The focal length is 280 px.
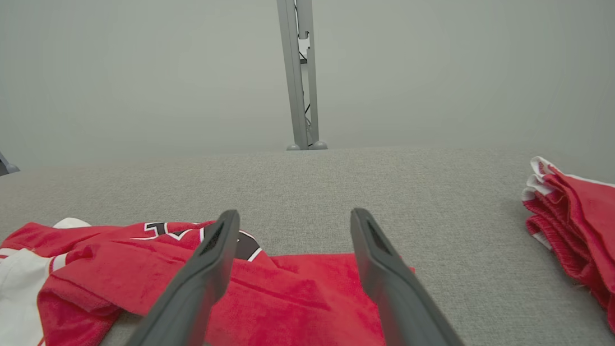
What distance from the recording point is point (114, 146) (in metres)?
0.80

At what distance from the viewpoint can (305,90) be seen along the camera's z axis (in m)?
0.70

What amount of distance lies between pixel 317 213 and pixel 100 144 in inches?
32.15

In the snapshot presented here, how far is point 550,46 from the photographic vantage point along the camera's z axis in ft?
1.97

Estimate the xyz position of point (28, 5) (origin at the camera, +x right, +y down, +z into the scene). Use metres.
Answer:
(-0.652, -0.397, 0.605)

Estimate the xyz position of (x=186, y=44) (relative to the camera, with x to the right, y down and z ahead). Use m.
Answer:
(-0.281, -0.297, 0.643)

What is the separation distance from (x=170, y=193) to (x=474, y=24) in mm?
659

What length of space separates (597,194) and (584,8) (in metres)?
0.56

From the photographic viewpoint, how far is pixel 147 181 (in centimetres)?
39.2

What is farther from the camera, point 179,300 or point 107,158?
point 107,158

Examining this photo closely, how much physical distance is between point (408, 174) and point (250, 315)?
27.0cm

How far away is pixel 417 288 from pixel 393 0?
65.0cm

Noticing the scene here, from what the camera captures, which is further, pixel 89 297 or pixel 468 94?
pixel 468 94

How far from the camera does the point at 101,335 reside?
186mm

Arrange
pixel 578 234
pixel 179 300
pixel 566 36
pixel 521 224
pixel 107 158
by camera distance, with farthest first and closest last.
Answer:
pixel 107 158 → pixel 566 36 → pixel 521 224 → pixel 578 234 → pixel 179 300

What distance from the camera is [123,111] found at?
0.74m

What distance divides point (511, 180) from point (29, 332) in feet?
1.62

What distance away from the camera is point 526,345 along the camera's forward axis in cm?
17.7

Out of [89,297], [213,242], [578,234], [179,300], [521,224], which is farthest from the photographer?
[521,224]

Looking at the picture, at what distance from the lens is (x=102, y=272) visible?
0.579 feet

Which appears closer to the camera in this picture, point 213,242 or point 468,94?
point 213,242

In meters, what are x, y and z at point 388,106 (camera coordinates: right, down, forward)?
(0.195, -0.160, 0.700)

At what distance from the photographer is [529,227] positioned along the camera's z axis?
258 mm
